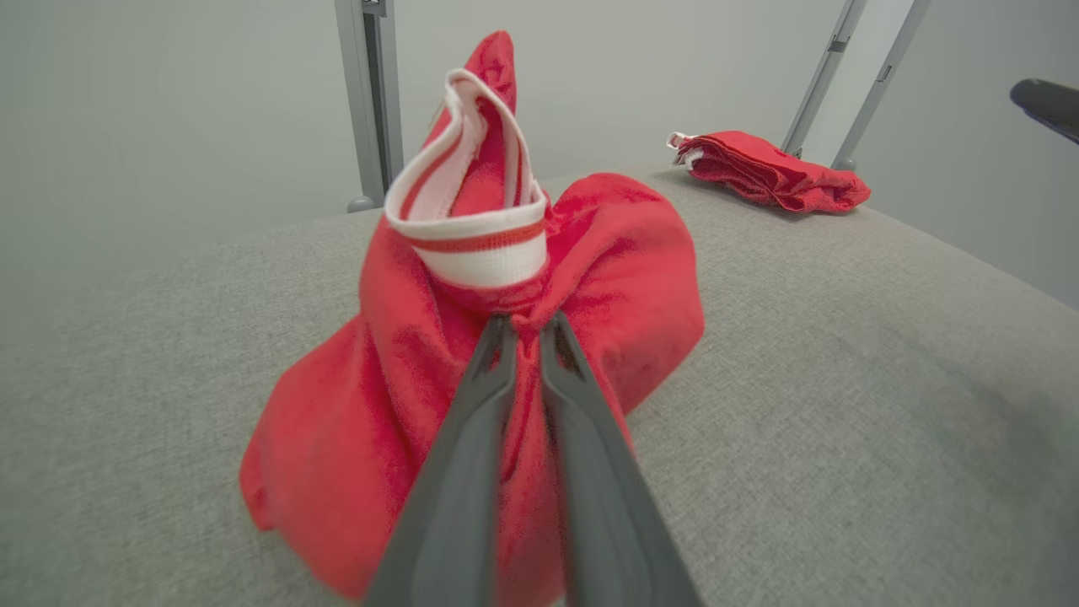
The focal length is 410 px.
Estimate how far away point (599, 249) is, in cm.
11.5
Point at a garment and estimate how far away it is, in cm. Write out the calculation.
Location: (732, 158)
Edge pixels: (670, 138), (855, 206)
Size in pixels = √((855 - 670)² + (206 - 138)²) = 197 px
Physical size ≈ 19.5 cm
Distance = focal length × physical size / size in pixels = 410 × 19.5 / 197 = 40.6 cm
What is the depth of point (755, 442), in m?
0.178
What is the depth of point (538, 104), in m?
0.651
